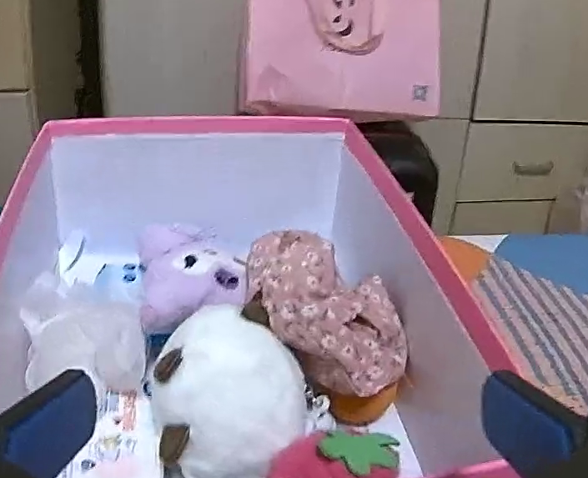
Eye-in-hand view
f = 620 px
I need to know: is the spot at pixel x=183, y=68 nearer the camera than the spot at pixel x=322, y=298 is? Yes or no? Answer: No
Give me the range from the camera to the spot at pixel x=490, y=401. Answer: 13.1 cm
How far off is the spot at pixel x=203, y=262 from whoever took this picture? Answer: 34.7 cm
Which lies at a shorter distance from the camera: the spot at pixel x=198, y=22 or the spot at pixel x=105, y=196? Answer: The spot at pixel x=105, y=196
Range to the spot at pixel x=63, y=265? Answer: 41.7 cm
